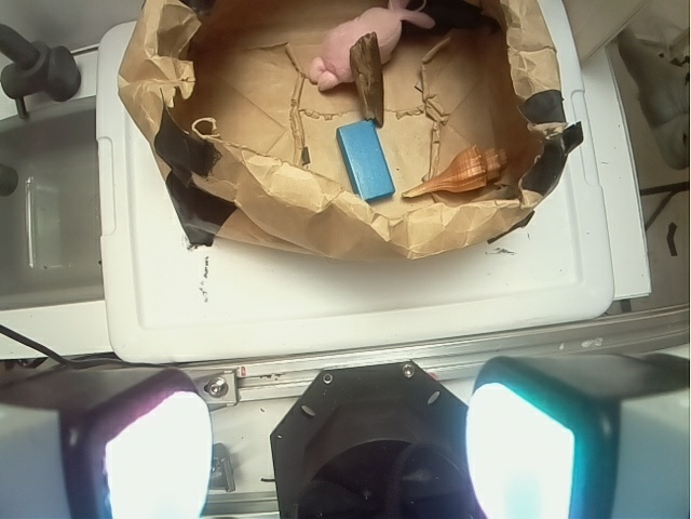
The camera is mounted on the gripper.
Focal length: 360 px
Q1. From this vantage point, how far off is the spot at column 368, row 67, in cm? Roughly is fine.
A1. 24 centimetres

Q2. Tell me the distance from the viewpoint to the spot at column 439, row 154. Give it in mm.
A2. 255 millimetres

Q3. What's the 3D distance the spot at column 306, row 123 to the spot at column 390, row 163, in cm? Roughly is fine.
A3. 7 centimetres

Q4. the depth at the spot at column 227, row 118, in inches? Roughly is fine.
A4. 10 inches

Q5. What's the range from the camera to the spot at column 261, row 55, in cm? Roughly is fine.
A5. 26 centimetres

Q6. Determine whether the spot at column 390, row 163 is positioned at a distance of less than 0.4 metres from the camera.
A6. yes

